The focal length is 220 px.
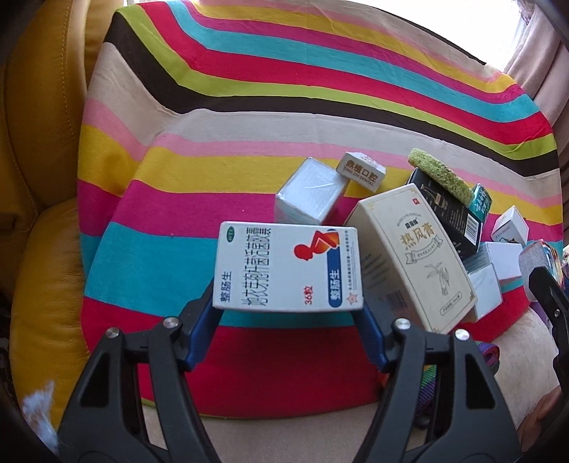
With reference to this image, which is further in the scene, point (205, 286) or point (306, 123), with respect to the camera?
point (306, 123)

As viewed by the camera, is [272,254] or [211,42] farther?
[211,42]

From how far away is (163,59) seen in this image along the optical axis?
18.3 cm

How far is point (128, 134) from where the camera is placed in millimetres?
161

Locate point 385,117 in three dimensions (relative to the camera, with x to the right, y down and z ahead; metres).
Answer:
(0.139, -0.149, 0.262)

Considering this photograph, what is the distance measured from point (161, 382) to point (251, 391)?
3.42 inches

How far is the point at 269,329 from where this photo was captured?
0.13 metres

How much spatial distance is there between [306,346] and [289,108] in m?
0.26

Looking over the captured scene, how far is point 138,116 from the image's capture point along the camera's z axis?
0.17 m

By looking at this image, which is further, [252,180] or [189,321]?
[252,180]

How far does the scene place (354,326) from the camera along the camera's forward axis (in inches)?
5.24

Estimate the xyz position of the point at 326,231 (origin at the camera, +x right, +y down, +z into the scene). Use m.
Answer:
(0.018, 0.004, 0.101)

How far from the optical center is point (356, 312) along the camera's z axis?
0.10 metres

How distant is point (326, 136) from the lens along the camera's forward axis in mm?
224

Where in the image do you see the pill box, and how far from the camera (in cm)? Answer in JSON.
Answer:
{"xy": [290, 267], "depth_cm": 9.3}

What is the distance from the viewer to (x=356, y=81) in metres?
0.30

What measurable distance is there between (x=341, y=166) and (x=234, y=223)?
0.08 m
